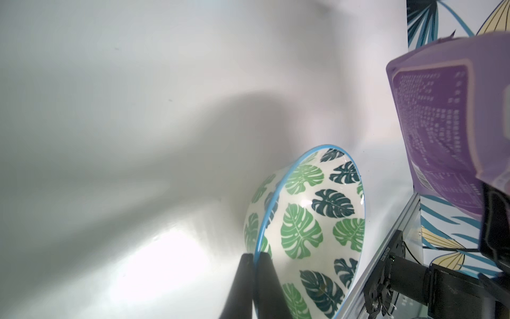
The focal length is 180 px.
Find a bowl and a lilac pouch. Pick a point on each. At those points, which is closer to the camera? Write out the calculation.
Bowl: pixel (305, 216), depth ~ 17.3 cm
Lilac pouch: pixel (450, 79), depth ~ 12.9 cm
Depths: 12.9 < 17.3
Answer: lilac pouch
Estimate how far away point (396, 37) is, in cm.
40.6
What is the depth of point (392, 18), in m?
0.387
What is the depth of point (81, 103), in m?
0.094
